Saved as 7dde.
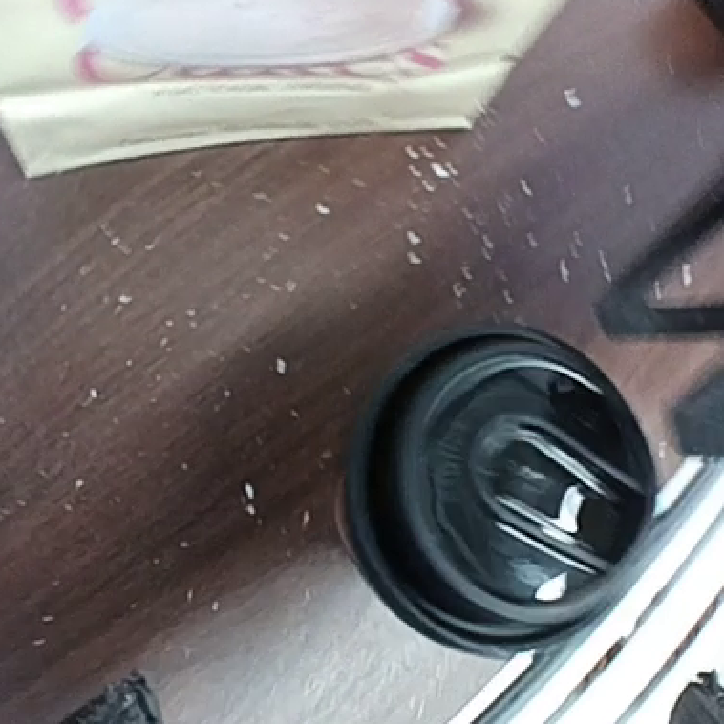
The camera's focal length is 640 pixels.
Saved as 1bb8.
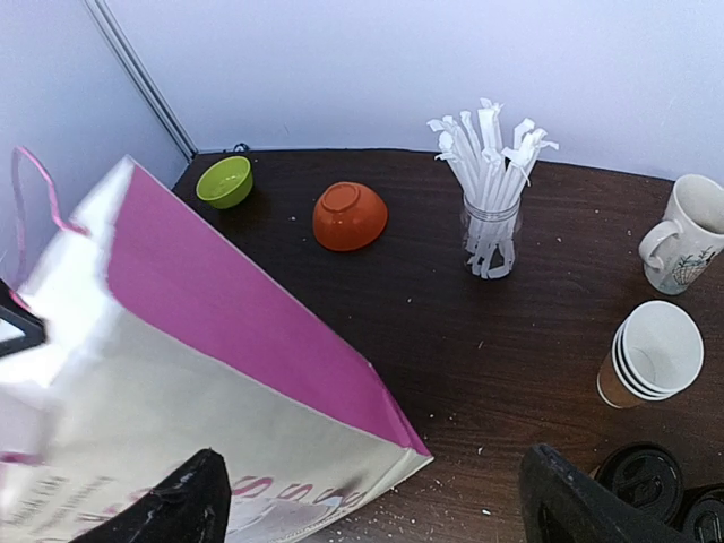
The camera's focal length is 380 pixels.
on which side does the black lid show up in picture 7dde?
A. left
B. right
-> B
